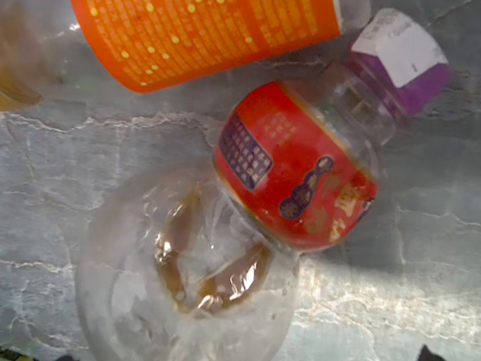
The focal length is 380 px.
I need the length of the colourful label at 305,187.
5.1cm.

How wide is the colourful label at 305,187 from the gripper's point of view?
3.3cm.

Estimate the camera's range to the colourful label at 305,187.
11.0cm.

